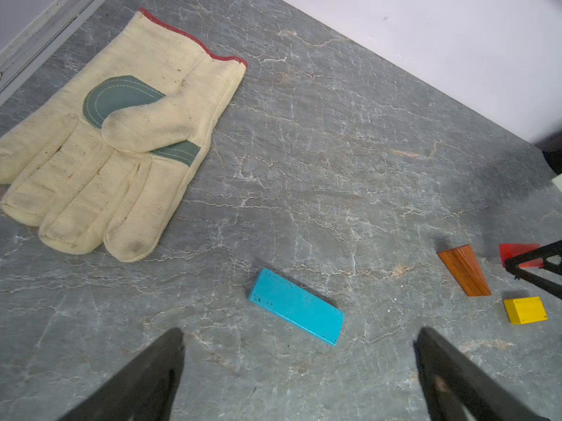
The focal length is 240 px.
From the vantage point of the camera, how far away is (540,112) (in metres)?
0.452

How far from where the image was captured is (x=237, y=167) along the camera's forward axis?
10.35 inches

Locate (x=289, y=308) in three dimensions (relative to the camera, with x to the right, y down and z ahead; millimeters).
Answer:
(8, 83, 215)

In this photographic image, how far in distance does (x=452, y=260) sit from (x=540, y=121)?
1.463ft

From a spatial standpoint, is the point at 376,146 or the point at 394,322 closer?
the point at 394,322

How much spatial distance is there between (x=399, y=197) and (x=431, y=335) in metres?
0.264

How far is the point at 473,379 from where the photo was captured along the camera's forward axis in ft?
0.213

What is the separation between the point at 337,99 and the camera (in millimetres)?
347

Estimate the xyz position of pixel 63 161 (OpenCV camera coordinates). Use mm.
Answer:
(-179, -38, 208)

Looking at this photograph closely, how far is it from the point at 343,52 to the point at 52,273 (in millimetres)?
452

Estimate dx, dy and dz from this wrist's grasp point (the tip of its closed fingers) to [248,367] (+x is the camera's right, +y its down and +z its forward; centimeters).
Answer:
(-3.3, 7.5, 10.9)

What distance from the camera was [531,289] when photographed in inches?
13.22

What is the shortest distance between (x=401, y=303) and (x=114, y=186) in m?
0.308

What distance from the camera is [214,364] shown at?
0.199 meters

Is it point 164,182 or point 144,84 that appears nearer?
point 164,182

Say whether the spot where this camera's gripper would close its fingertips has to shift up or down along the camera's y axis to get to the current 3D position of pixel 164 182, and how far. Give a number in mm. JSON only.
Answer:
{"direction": "up", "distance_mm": 73}

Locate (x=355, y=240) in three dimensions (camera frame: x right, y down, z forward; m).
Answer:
(0.089, 0.033, 0.275)

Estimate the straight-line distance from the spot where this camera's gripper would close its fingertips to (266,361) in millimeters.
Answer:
137

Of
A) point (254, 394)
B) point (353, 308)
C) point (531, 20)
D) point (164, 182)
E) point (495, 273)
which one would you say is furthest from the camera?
point (531, 20)

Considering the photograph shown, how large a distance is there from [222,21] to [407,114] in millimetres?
315

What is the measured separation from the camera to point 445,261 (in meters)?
0.300

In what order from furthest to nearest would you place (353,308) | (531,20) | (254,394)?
(531,20), (353,308), (254,394)

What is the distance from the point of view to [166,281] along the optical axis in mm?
209

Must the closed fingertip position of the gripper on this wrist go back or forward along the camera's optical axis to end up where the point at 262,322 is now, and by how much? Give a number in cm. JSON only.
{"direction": "forward", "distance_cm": 12.3}

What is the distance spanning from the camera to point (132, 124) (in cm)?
21.6

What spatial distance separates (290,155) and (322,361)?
20.9 centimetres

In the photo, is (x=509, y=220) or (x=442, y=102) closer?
(x=509, y=220)
